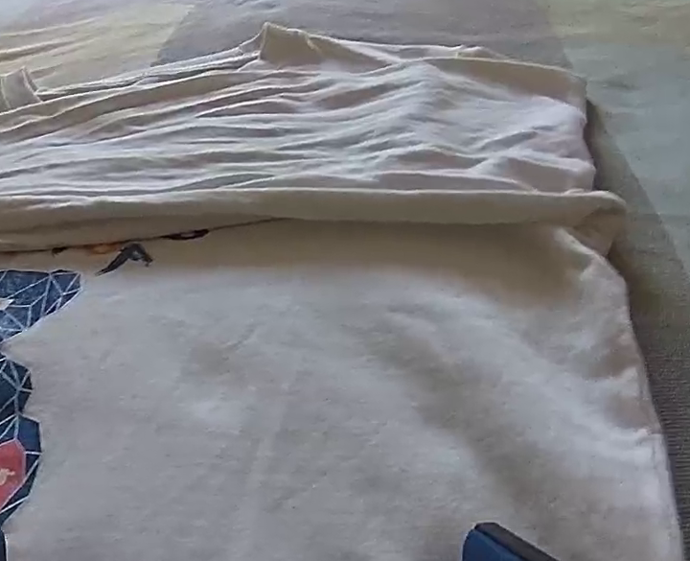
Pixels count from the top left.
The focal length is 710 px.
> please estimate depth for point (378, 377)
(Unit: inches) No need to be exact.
Around 8 inches
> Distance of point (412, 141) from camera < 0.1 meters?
No
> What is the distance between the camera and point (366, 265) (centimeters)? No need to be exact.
Around 23 centimeters
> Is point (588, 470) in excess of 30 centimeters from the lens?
No
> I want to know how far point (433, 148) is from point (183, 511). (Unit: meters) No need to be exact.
Around 0.16 meters
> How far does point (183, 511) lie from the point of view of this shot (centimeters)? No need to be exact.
Around 16 centimeters
